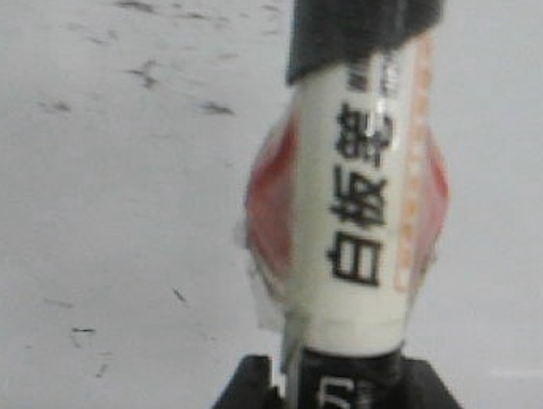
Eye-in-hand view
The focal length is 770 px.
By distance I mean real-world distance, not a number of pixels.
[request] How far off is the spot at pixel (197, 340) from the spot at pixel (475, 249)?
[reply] approx 86 mm
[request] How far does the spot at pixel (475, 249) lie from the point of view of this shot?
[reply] Roughly 222 mm.
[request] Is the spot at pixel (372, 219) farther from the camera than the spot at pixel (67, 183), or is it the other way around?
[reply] The spot at pixel (67, 183) lies farther out.
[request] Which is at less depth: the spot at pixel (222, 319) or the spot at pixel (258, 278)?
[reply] Closer: the spot at pixel (258, 278)
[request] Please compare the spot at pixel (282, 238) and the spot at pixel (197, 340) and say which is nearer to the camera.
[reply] The spot at pixel (282, 238).
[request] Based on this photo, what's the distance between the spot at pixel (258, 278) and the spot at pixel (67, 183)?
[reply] approx 113 mm
